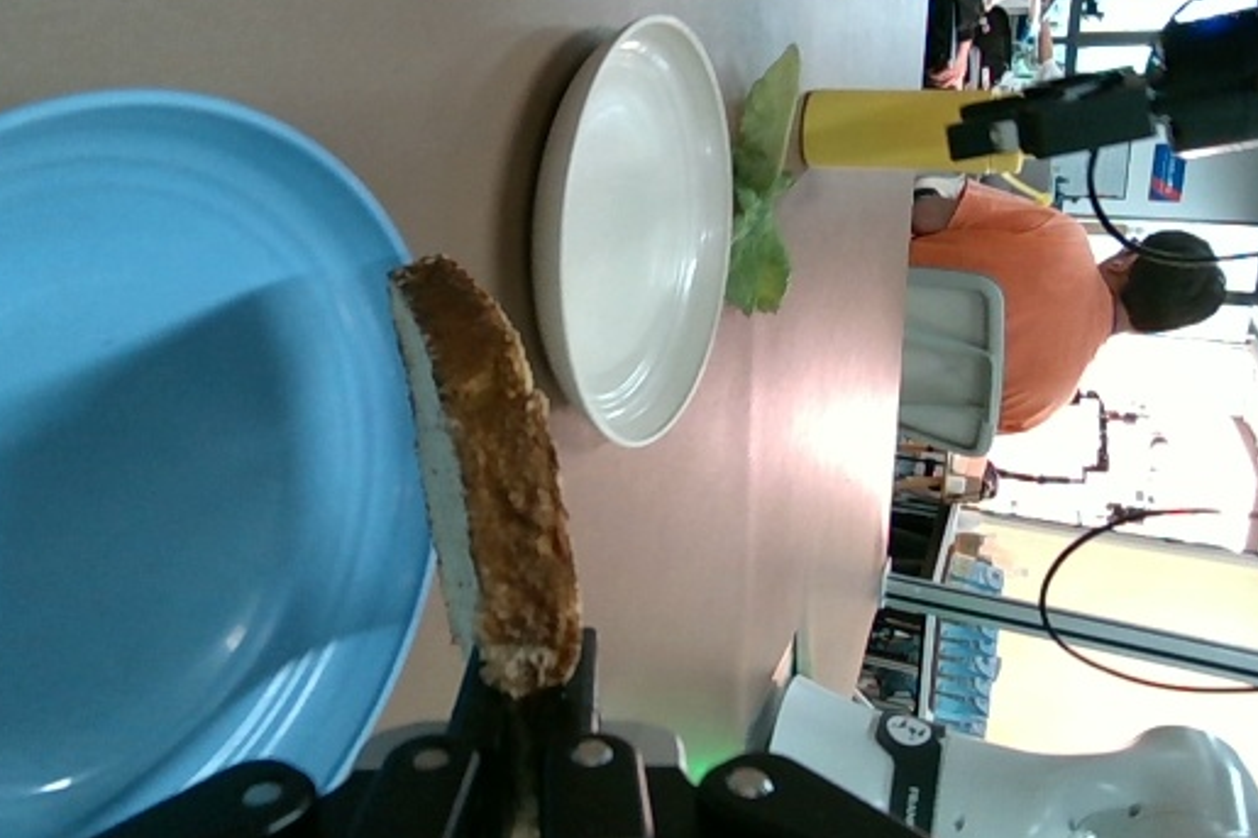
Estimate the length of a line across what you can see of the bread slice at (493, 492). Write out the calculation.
Real size ≈ 6.6 cm
Edge pixels: (452, 262), (529, 693)
Size in pixels = √((529 - 452)² + (693 - 262)²) = 438 px
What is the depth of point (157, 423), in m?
0.223
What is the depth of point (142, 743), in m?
0.225
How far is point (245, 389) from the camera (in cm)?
24.8
